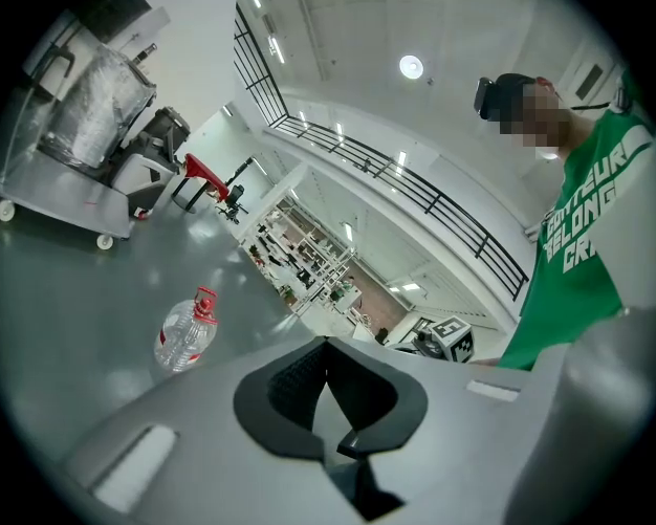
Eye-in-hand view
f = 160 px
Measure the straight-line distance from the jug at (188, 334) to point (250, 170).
approximately 705 cm
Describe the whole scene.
This is a tilted, wide-angle view of a large indoor space with white walls, a shiny floor and an upper level with a railing. A black gripper is at the bottom, with a clear bottle to its left and a person in a green and white shirt on the right. Carts and equipment stand at the upper left, and more equipment is visible in the background.
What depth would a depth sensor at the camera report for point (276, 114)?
approximately 382 cm
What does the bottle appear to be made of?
Clear plastic
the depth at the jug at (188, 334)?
approximately 53 cm
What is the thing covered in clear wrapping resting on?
It is resting on a wheeled cart.
